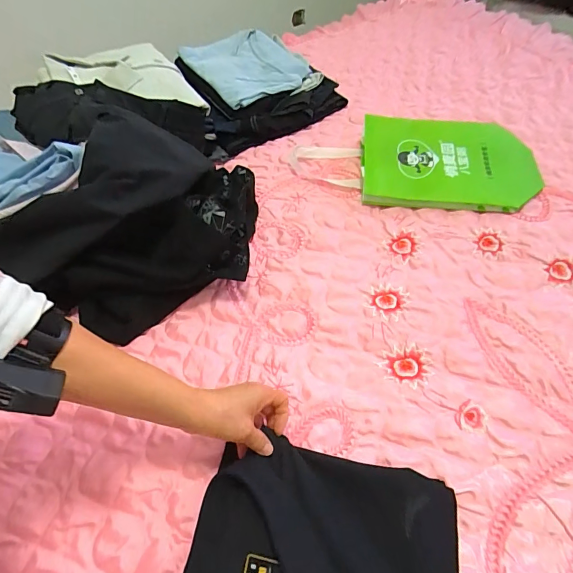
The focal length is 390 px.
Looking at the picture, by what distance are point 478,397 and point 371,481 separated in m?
0.179

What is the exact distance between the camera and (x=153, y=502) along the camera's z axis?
43.9 cm

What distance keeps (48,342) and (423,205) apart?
1.977 feet

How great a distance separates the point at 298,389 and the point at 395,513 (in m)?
0.175

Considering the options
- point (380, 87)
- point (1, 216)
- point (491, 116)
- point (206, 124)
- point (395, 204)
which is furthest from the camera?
point (380, 87)

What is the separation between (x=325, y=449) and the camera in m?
0.463

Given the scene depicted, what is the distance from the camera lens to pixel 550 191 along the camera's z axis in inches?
27.85

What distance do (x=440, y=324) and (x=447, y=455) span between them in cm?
17.6

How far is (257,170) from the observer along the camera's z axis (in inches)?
30.97

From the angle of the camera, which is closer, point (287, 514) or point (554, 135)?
point (287, 514)

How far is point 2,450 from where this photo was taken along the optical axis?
47.6 centimetres

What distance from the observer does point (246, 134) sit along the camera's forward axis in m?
0.827

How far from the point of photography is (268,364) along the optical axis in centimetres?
53.4

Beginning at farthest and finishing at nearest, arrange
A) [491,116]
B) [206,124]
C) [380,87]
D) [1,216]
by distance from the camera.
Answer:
[380,87] > [491,116] > [206,124] > [1,216]

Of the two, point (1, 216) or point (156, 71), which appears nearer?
point (1, 216)

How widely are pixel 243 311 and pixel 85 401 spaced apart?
0.909ft

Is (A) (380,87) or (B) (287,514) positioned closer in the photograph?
(B) (287,514)

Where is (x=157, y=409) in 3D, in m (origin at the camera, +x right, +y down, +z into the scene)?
(-0.121, 0.115, 0.363)

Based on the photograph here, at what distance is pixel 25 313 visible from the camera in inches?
11.98

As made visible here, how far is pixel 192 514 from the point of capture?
428mm

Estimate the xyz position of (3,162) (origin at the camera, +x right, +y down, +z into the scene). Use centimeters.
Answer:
(-48.1, -21.1, 66.1)

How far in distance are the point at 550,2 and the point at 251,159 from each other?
1368 millimetres

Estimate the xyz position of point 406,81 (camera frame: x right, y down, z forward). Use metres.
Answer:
(0.304, -0.518, 0.983)
